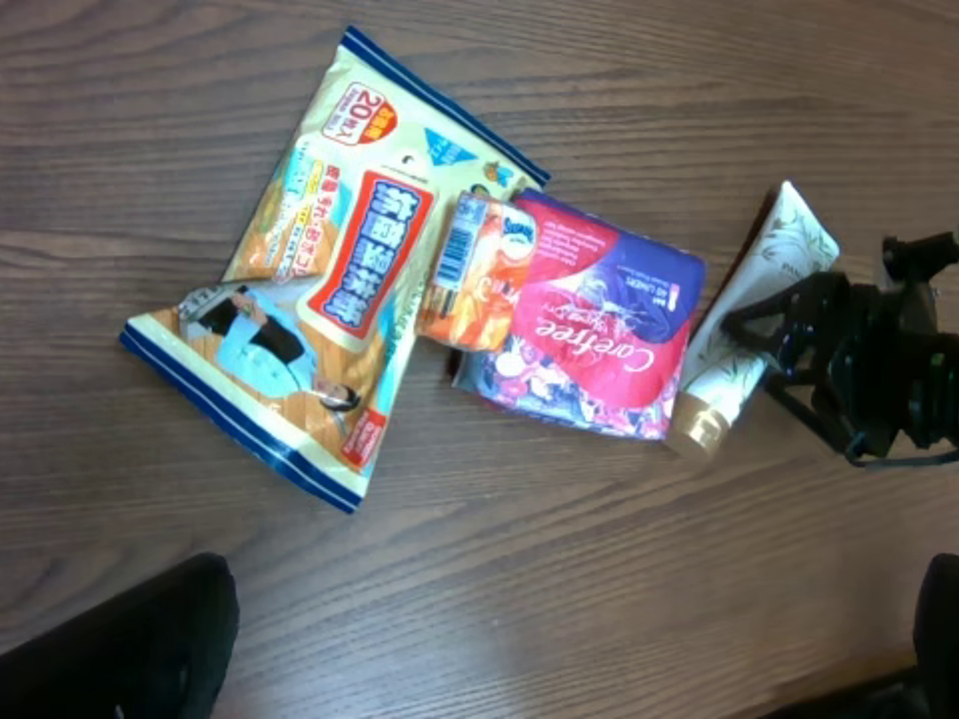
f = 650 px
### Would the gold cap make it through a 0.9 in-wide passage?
no

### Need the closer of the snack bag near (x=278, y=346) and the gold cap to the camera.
I'd say the snack bag.

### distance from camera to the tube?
Around 18.5 in.

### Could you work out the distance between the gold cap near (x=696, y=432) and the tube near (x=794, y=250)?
Best guess: 6.3 in.

